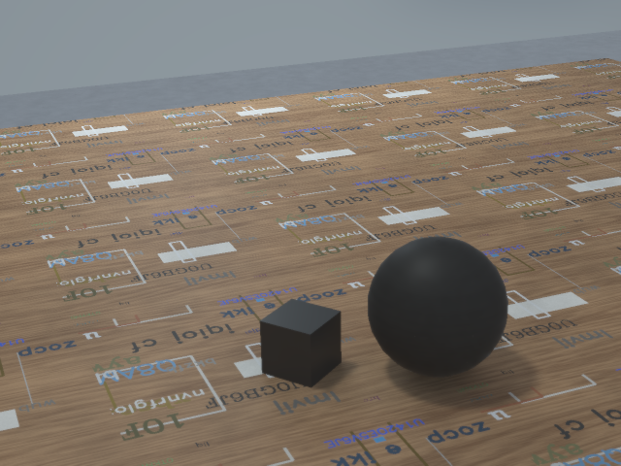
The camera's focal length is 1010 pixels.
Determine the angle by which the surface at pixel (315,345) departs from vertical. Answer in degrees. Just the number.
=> 0
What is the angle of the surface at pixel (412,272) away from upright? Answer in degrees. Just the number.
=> 51
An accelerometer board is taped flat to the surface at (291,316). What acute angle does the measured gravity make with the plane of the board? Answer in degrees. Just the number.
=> 90
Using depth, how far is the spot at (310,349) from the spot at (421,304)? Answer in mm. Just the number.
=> 59
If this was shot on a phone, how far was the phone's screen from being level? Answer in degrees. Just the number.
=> 68
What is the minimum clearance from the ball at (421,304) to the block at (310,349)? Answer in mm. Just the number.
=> 13
